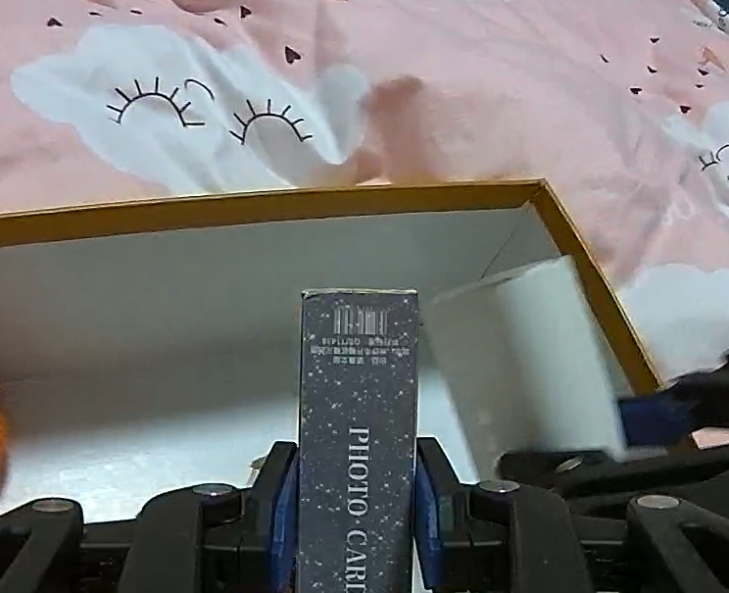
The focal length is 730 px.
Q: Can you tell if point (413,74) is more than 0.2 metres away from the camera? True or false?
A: True
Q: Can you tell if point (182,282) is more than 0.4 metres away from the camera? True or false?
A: False
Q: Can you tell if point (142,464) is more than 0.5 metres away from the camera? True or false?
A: False
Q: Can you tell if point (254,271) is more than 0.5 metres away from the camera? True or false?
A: False
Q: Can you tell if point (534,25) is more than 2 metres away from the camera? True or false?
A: False
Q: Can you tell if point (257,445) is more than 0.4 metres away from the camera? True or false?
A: False
